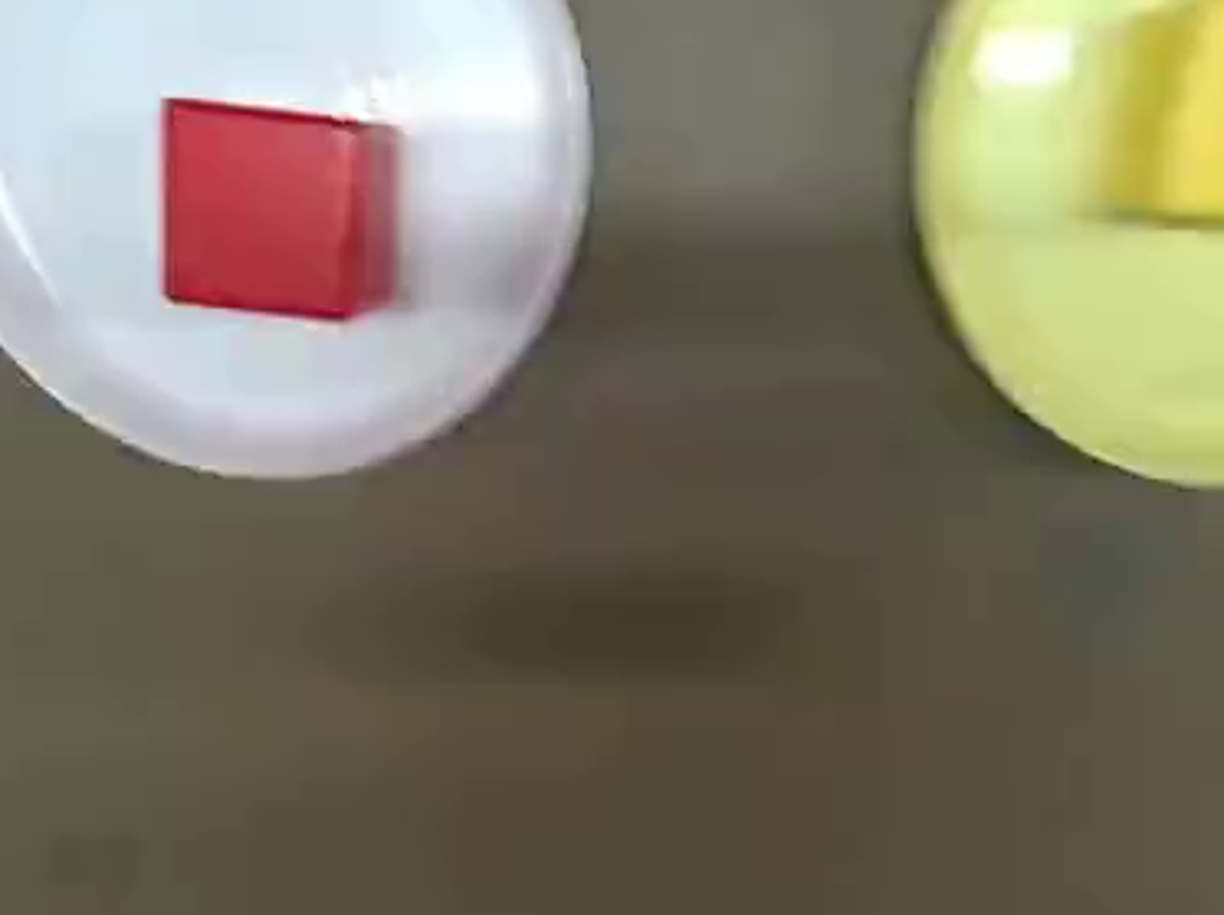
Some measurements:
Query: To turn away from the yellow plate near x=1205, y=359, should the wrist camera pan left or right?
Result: left
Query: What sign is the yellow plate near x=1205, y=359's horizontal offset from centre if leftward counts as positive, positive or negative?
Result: negative
